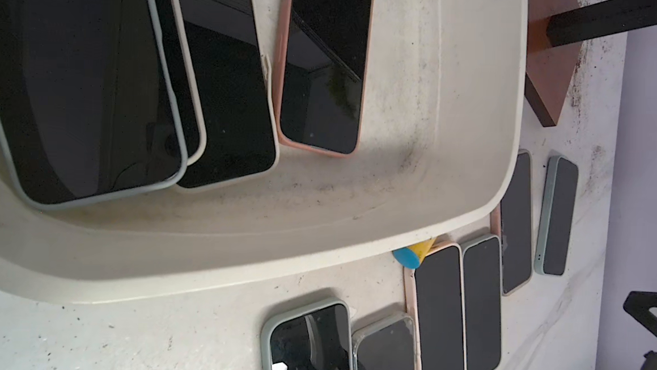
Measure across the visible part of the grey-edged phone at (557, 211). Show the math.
True size ≈ 15.1 cm
Edge pixels: (548, 274), (565, 158)
Size in the image = √((565 - 548)² + (274 - 158)²) = 117 px
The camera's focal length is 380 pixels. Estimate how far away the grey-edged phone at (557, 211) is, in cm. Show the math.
Depth = focal length · true size / size in the image = 380 · 15.1 / 117 = 49.0 cm
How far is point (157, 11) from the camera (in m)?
0.184
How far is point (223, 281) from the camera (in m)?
0.164
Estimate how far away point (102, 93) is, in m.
0.176
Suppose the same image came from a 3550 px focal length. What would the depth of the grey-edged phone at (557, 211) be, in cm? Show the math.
Depth = focal length · true size / size in the image = 3550 · 15.1 / 117 = 458.2 cm
